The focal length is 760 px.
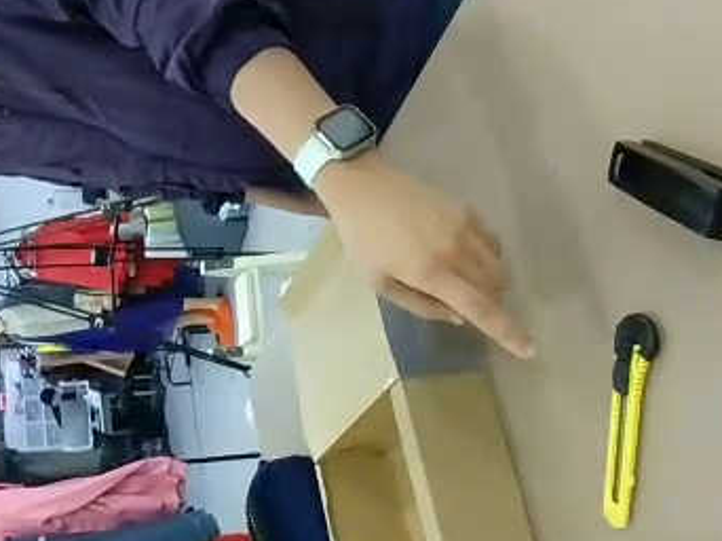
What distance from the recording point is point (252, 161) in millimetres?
833

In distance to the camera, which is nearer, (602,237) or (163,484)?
(602,237)

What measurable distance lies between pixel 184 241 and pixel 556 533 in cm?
378.7

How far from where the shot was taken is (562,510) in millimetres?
554

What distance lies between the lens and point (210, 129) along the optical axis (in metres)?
0.792

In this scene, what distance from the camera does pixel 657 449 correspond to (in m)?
0.463

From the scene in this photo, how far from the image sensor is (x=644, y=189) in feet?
1.416

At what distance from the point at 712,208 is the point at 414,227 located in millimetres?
183

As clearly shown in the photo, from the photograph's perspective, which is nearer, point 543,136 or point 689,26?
point 689,26

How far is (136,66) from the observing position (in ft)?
2.407

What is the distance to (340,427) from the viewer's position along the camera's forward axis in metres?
0.736

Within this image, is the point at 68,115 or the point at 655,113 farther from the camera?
the point at 68,115

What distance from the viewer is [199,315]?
4925 millimetres

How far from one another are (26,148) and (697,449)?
0.733 m

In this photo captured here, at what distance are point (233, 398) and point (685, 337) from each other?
4519 millimetres

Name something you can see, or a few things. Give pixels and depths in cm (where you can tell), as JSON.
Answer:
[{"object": "box", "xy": [421, 499]}, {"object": "knife", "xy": [621, 427], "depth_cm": 48.8}, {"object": "stapler", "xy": [699, 195], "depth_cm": 38.2}]

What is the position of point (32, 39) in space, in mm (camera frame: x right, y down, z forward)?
(-322, -240, 697)

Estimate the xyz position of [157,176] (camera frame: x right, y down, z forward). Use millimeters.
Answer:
(-229, -110, 845)
